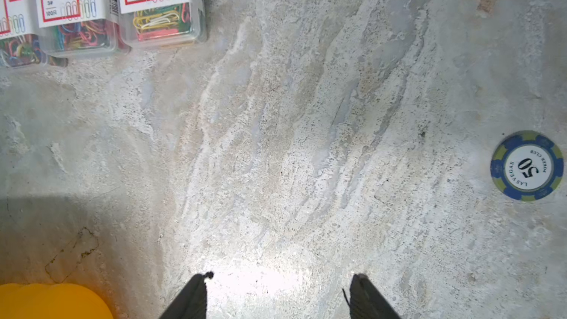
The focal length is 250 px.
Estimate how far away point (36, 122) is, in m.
0.20
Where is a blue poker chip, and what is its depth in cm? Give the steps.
Location: (527, 161)
Opposite edges: (495, 150), (559, 182)
Size in the image = √((559 − 495)² + (182 − 150)²) = 72 px
Actual size ≈ 4.3 cm
Depth = focal length × actual size / size in the image = 250 × 4.3 / 72 = 14.9 cm
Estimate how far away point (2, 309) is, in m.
0.15
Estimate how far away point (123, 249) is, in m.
0.20
